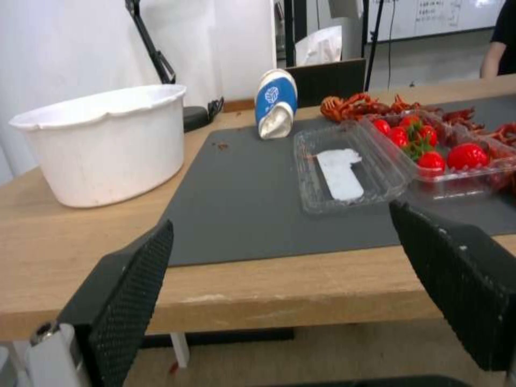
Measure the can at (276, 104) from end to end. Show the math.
Physical size ≈ 12.5 cm
Opposite edges: (276, 69), (276, 137)
Apparent size = 137 - 69 = 68 px
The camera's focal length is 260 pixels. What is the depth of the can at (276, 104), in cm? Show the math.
Depth = focal length · physical size / apparent size = 260 · 12.5 / 68 = 47.8 cm
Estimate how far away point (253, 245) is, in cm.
23.9
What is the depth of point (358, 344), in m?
1.056
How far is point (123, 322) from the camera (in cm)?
8.1
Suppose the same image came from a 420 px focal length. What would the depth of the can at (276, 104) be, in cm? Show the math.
Depth = focal length · physical size / apparent size = 420 · 12.5 / 68 = 77.2 cm
